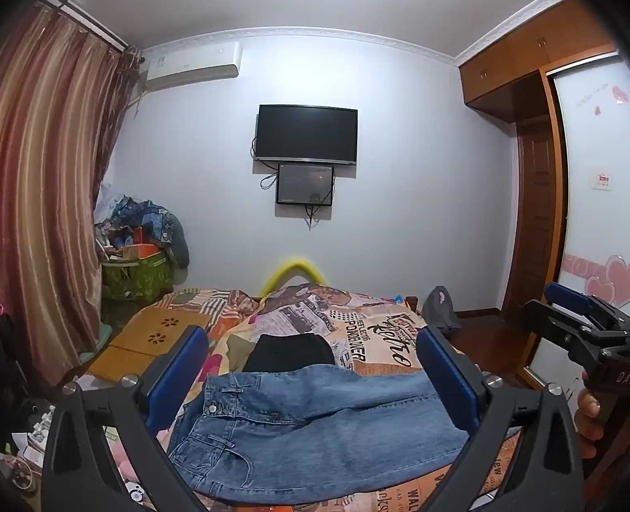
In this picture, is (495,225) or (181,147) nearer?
(181,147)

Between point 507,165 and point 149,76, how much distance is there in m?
3.431

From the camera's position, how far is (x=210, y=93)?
1584mm

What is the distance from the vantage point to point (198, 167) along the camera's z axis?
1.695 meters

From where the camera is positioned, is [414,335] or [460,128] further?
[460,128]

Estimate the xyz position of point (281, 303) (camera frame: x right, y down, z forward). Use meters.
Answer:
(-0.142, 0.201, 1.051)

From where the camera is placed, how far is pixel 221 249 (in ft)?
6.009

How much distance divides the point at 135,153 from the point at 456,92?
2.915 meters

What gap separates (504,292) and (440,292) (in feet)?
2.984

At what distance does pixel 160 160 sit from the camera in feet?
5.404

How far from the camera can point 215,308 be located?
116.4 centimetres

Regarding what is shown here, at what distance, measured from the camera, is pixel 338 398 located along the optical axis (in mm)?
446

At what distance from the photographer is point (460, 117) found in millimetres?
1736

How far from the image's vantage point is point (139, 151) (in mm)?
1605

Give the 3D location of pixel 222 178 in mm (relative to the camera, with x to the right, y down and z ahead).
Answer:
(-694, -585, 1730)

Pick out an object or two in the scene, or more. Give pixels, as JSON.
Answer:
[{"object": "bed", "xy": [376, 331]}]

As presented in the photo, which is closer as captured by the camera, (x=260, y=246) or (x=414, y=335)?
(x=414, y=335)

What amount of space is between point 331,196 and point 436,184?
0.909 m
